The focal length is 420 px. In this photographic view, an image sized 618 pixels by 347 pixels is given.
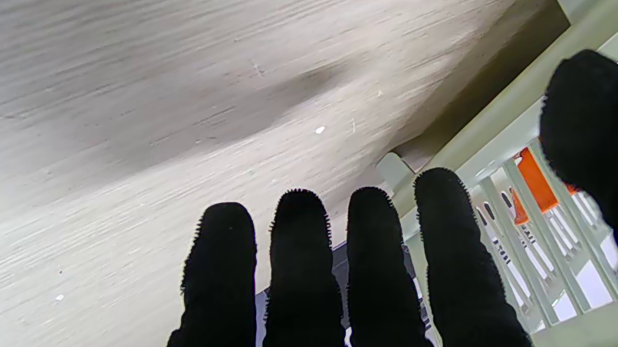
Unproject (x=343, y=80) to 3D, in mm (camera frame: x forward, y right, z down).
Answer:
(190, 16, -42)

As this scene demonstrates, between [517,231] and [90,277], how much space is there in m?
0.229

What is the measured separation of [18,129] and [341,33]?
0.341 ft

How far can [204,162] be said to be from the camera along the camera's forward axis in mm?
189

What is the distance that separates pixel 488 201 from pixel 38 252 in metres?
0.223

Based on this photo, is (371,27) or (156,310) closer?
(371,27)

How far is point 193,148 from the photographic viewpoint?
0.572 feet

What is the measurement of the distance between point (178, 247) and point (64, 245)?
7.7 cm

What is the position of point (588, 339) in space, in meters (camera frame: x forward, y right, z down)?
(0.187, 0.138, 0.083)

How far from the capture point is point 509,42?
10.24 inches

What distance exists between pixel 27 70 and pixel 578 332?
0.240m

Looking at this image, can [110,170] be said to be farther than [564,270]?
No

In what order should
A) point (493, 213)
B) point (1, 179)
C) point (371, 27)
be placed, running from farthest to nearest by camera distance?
point (493, 213) → point (371, 27) → point (1, 179)

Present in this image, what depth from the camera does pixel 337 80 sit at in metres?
0.188

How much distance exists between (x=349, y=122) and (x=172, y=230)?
0.110 m

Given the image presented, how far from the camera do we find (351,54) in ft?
0.571

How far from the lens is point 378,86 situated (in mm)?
213

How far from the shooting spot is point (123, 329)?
0.349 m

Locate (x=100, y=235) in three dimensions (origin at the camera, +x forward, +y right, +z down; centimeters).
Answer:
(19.7, -8.9, 2.7)

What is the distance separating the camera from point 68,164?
14.5 centimetres

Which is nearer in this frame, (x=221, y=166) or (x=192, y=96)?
(x=192, y=96)

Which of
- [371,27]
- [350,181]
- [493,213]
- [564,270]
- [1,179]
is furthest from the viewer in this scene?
[350,181]

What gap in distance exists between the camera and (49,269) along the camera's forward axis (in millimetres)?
199
